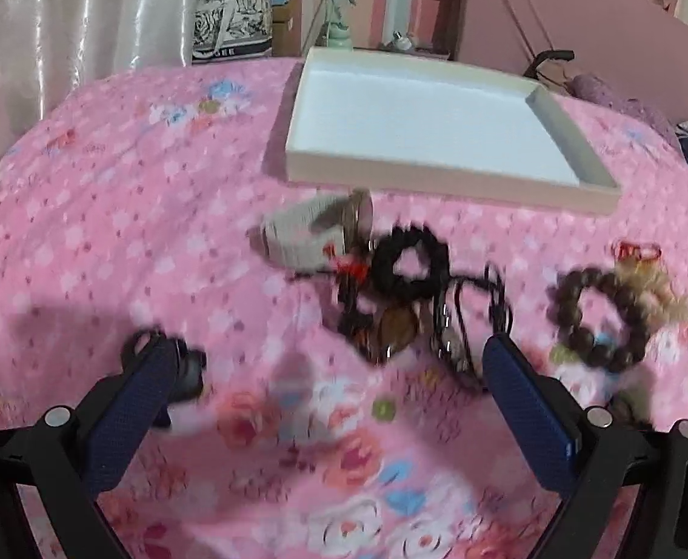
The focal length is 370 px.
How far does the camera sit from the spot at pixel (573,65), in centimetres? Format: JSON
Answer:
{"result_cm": 101.5}
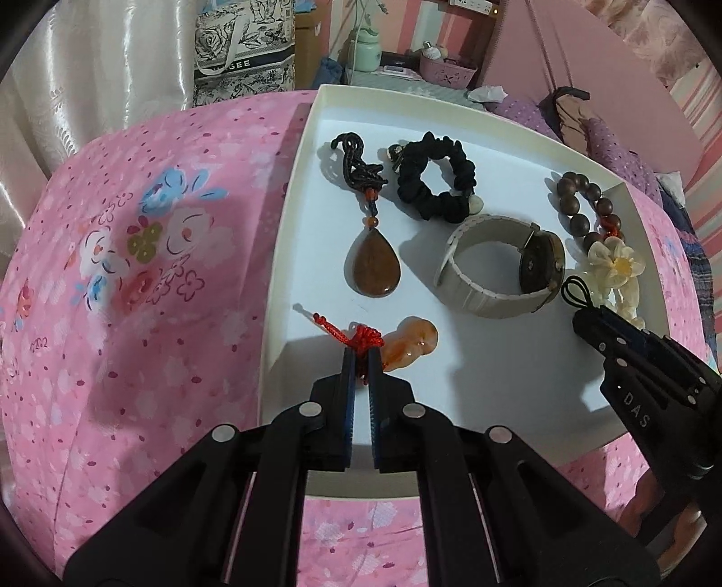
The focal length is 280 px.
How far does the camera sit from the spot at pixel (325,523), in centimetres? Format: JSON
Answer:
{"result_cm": 10.5}
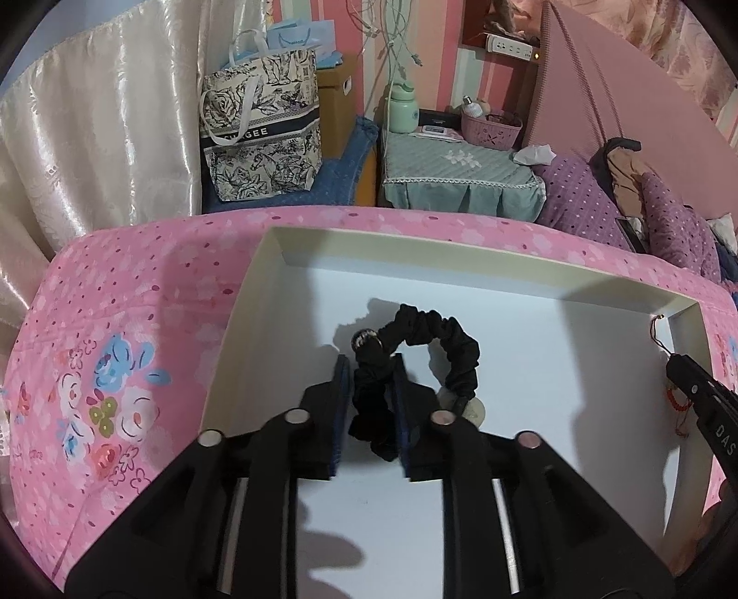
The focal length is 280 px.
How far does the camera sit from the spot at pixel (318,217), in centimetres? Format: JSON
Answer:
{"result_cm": 18.1}
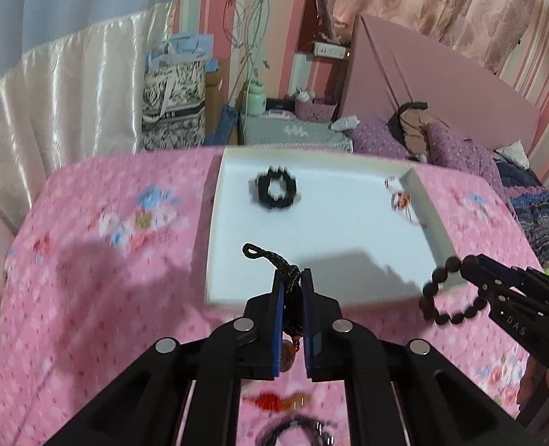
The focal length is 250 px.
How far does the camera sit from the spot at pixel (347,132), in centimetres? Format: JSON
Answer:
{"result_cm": 104.3}
